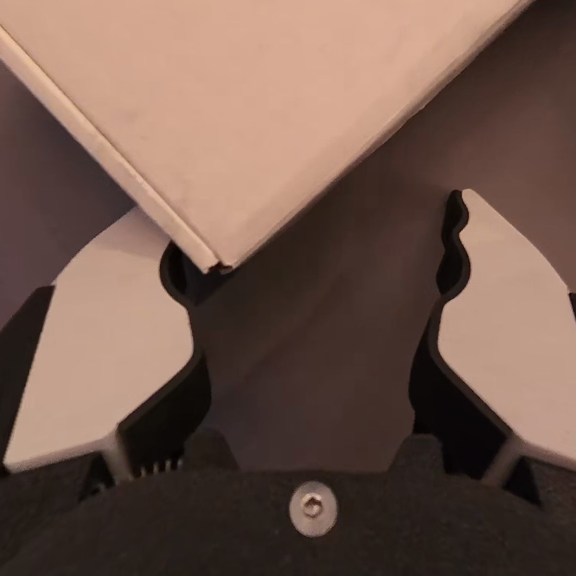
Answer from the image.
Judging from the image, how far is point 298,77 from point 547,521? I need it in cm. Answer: They're about 8.2 cm apart.
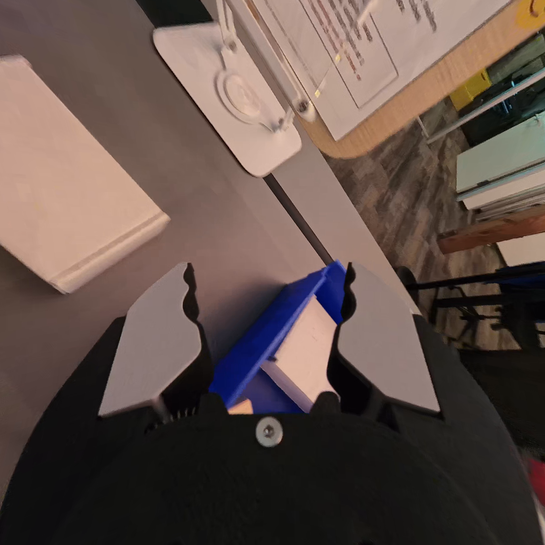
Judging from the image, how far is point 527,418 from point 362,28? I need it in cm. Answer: They're about 140.9 cm apart.
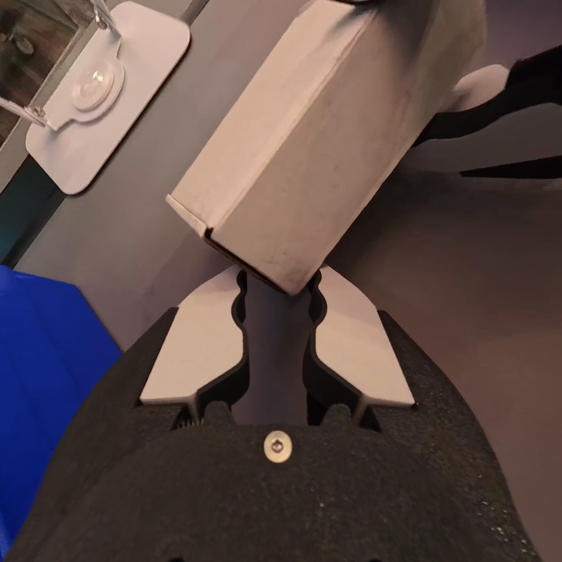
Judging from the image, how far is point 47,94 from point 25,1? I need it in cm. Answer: They're about 338.3 cm apart.
